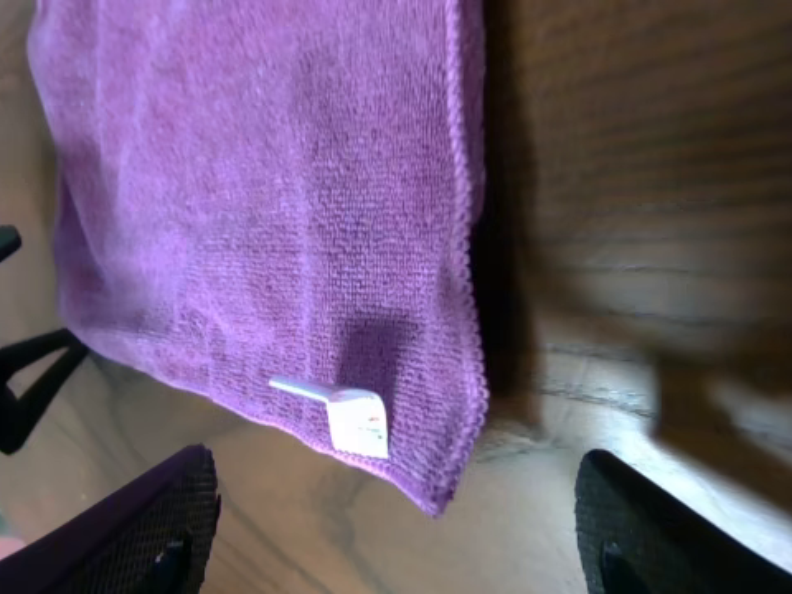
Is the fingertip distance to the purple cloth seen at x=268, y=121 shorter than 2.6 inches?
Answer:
No
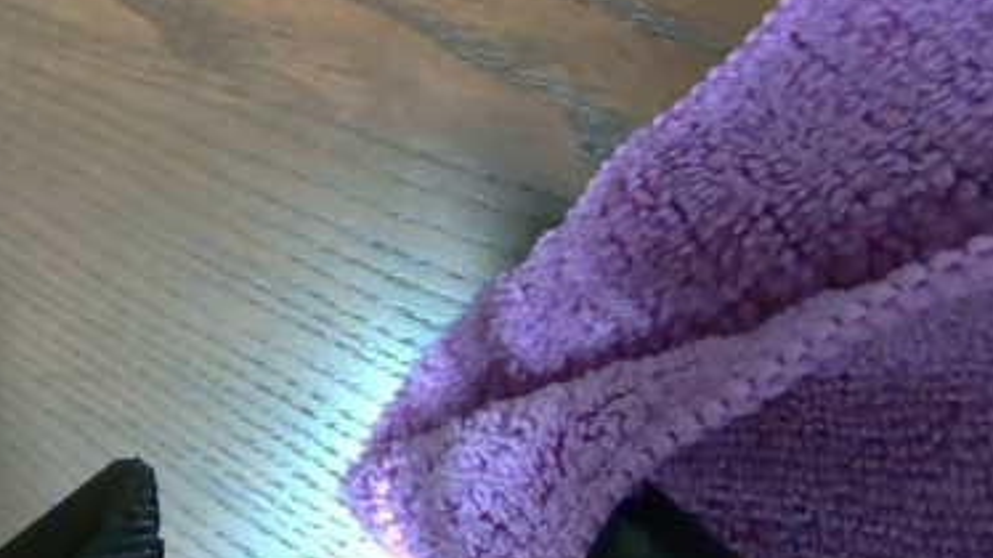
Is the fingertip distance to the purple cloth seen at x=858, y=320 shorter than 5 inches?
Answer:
Yes
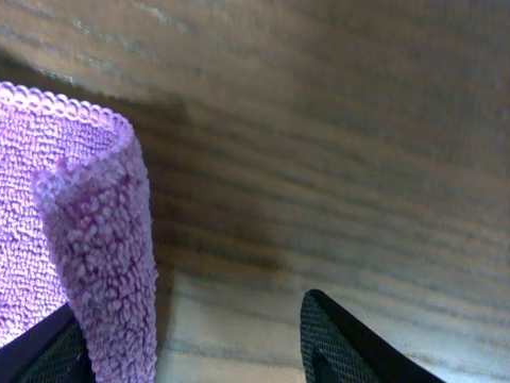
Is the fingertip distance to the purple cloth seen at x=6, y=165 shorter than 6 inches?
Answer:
Yes
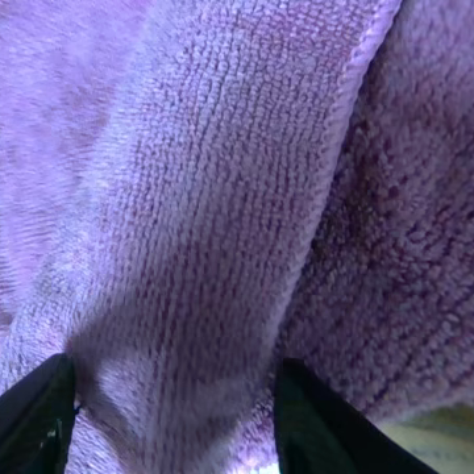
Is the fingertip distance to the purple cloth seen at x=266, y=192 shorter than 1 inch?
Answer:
No
